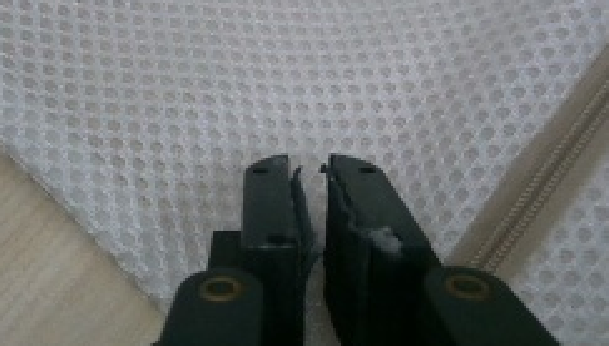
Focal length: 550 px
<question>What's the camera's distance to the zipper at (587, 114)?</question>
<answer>about 0.121 m</answer>
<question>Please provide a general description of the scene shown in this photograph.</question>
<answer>The photograph shows a close view of a pale mesh fabric with a honeycomb-like pattern, lying on a light surface with a wood-grain appearance. A brownish strip with a zipper runs diagonally along the right side of the fabric. Two dark gripper fingers extend into the view from the bottom edge.</answer>
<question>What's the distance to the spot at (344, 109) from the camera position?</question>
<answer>about 0.118 m</answer>
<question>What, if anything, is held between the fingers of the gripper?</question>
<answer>No object is visibly held between the gripper's fingers.</answer>
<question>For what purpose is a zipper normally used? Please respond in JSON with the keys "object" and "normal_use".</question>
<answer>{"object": "zipper", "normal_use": "opening and closing an item by joining or separating two edges of fabric"}</answer>
